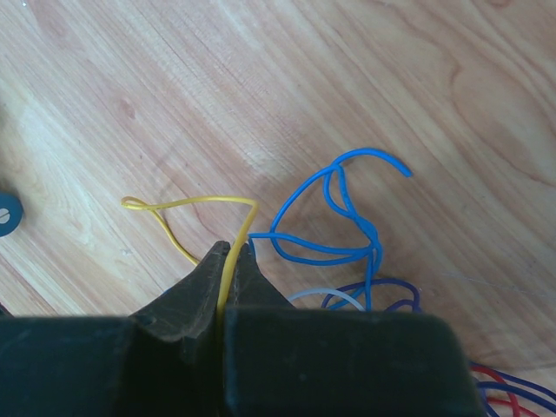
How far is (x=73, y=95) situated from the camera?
0.162m

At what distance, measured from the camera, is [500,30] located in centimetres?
10.0

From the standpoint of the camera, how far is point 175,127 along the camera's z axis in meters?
0.150

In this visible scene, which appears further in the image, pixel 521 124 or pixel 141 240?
pixel 141 240

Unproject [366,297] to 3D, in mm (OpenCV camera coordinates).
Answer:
(34, 35, 150)

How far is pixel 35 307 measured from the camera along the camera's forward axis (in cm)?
27.6

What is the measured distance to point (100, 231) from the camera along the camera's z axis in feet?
0.656

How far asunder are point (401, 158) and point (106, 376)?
11.2 cm

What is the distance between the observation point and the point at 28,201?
21.4 cm

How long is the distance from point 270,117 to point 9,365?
11.5cm

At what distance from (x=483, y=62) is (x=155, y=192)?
134 millimetres

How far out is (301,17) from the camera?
0.114 m

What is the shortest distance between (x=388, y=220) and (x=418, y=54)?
0.054 meters

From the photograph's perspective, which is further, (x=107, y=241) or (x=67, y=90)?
(x=107, y=241)

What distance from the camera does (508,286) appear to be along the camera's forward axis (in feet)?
0.427

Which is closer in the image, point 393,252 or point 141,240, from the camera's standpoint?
point 393,252

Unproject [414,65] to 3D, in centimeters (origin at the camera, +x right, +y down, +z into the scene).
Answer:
(3.9, -4.1, 11.0)

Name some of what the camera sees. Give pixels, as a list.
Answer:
- yellow cable (215,199)
